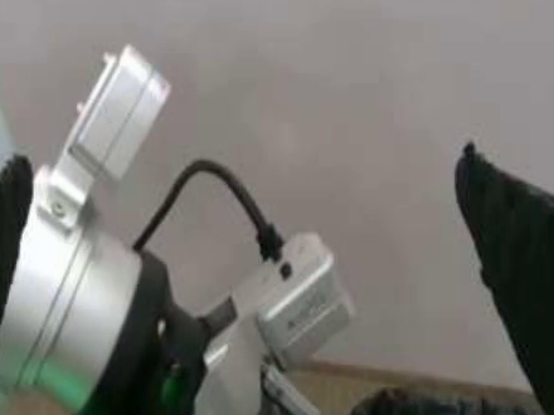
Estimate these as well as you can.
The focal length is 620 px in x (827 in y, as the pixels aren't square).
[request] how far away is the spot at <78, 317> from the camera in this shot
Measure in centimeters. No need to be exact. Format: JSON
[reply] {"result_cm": 25}
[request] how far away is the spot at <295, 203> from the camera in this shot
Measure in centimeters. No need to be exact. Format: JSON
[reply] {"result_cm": 70}
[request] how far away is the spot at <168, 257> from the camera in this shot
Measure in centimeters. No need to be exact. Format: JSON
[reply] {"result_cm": 75}
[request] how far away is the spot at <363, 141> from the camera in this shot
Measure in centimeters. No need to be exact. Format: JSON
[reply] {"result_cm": 66}
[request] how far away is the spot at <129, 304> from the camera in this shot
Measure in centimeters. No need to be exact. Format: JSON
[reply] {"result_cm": 26}
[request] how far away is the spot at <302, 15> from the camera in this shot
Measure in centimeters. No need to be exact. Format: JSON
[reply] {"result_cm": 61}
